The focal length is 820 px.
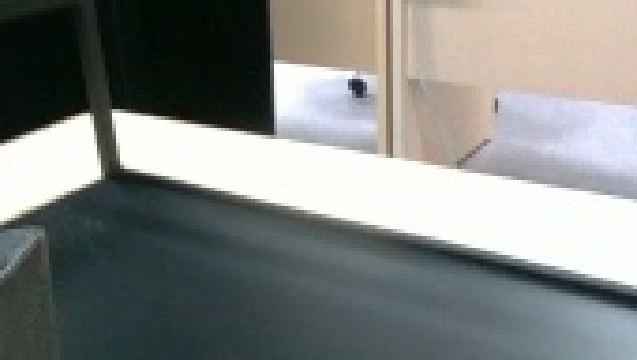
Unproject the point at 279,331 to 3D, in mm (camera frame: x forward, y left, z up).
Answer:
(350, 17, -65)

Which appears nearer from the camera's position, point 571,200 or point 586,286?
point 586,286

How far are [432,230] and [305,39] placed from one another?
1.48m

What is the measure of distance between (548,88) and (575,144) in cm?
86.8

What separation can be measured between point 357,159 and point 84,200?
0.551 feet

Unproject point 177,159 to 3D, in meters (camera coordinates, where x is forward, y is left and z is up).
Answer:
(0.531, 0.091, 0.013)

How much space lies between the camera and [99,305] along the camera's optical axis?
14.42 inches

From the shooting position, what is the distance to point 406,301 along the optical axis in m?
0.36

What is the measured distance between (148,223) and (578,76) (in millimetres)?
1241

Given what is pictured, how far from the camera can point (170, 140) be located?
56.7cm

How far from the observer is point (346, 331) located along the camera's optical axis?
13.72 inches

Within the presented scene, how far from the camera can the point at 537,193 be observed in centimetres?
45.9

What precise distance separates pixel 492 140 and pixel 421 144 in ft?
1.87

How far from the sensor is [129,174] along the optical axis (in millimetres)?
476

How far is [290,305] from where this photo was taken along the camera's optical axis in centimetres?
36.6

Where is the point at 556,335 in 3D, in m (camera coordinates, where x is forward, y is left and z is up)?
(0.333, -0.098, -0.064)

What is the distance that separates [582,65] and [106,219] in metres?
1.24

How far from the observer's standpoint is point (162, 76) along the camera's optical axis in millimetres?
1497

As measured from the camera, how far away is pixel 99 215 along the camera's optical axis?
44.4cm
